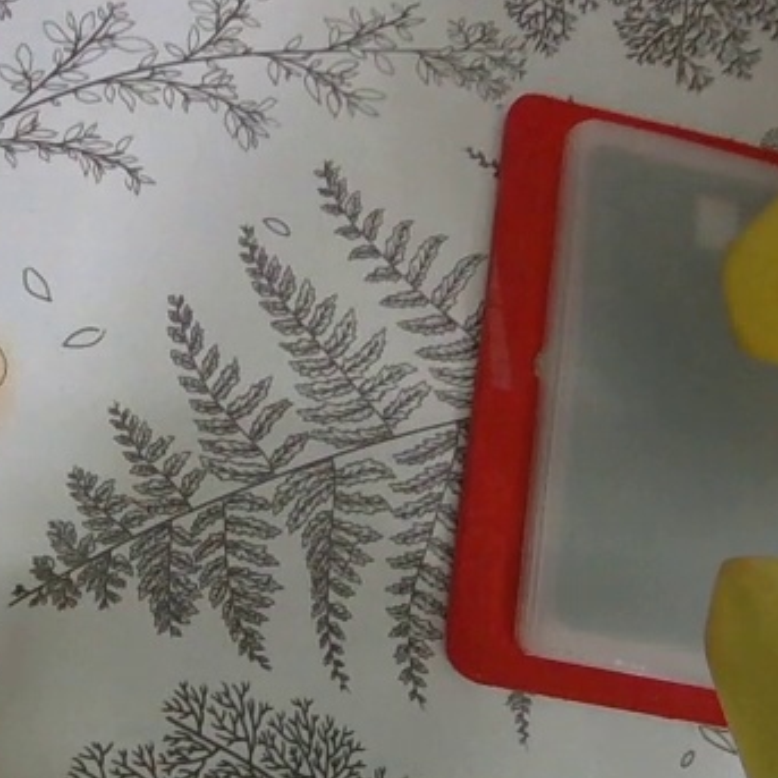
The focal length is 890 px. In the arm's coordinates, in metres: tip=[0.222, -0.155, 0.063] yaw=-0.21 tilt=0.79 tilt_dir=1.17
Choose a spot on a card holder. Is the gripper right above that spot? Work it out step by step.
Card holder: pixel (479, 423)
Going straight down, the gripper lands at: (257, 602)
Error right in the picture ≈ 0.038 m
Error up in the picture ≈ 0.029 m
Picture right, in the arm's axes = (cos(yaw), sin(yaw)) = (cos(-0.21), sin(-0.21)) = (0.978, -0.208)
Picture up, in the arm's axes = (-sin(yaw), cos(yaw)) = (0.208, 0.978)
Move = error right × picture right + error up × picture up = 0.038 × (0.978, -0.208) + 0.029 × (0.208, 0.978) = (0.043, 0.020) m
Goal = tip + move = (0.222, -0.155) + (0.043, 0.020) = (0.265, -0.135) m
Distance to move = √(0.043² + 0.020²) = 0.047 m
Lined up (within 0.02 m)? 0.047 ≥ 0.02, so no
